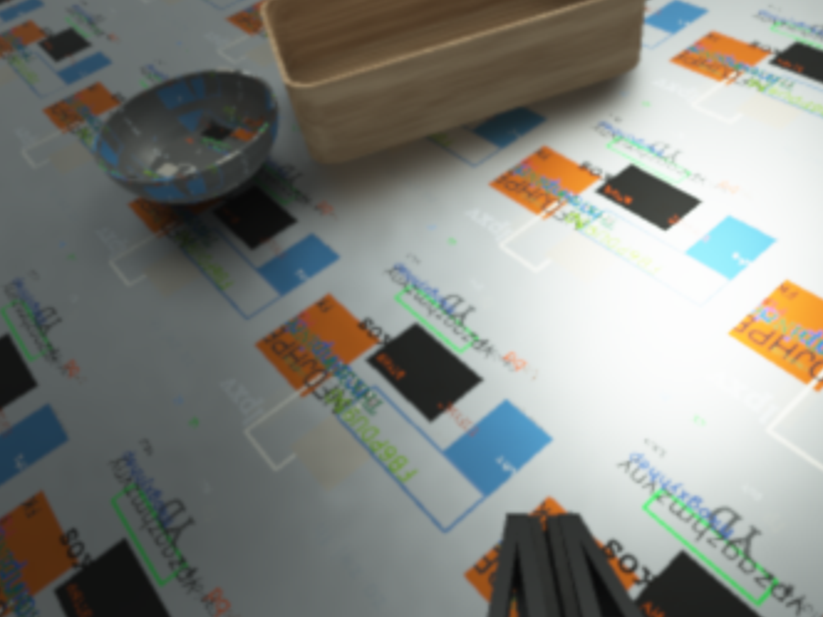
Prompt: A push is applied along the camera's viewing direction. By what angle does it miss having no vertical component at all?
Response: 48°

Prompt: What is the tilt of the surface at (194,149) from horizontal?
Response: 0°

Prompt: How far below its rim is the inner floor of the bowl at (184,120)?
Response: 1.1 inches

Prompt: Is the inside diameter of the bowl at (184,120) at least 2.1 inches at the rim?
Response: yes

